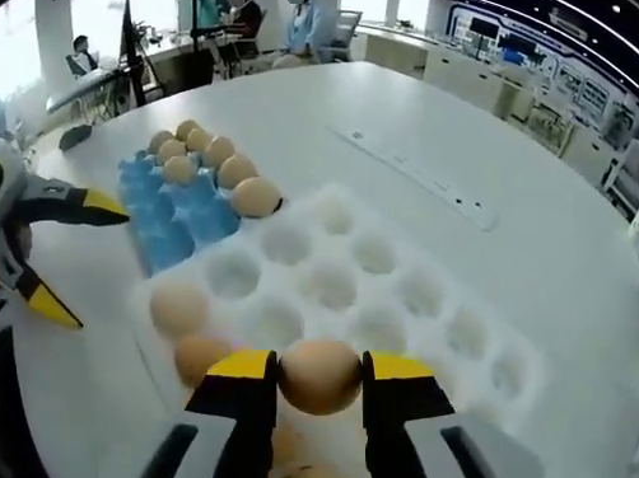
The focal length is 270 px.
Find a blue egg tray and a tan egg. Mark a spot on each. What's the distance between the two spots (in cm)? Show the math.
Blue egg tray: at (177, 220), depth ≈ 22.5 cm
Tan egg: at (236, 169), depth ≈ 26.5 cm
Difference across the image ≈ 7.0 cm
Depth difference = 26.5 - 22.5 = 4.0 cm
Total distance = √(difference across the image² + depth difference²) = √(7.0² + 4.0²) = 8.1 cm
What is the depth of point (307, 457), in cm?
11.0
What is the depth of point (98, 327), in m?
0.17
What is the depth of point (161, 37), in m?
2.10
